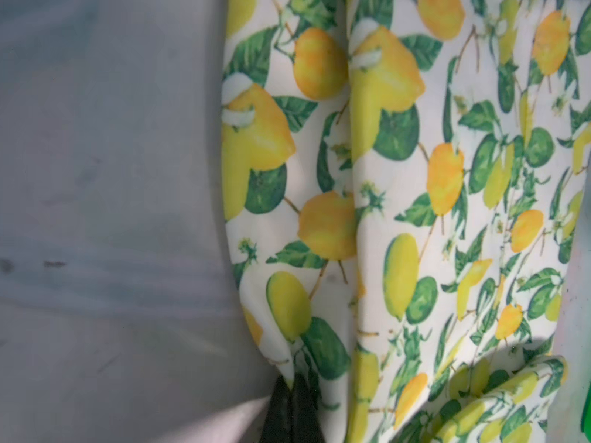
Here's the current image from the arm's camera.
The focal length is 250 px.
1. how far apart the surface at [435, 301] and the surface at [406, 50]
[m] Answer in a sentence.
Taking depth into account, the surface at [435, 301] and the surface at [406, 50] are 0.074 meters apart.
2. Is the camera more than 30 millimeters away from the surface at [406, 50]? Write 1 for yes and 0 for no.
1
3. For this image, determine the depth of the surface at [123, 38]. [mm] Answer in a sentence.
The surface at [123, 38] has a depth from the camera of 65 millimeters.
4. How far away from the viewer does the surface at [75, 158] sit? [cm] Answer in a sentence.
Looking through the camera, the surface at [75, 158] is about 6.2 centimeters away.
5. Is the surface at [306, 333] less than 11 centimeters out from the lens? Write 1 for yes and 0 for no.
1
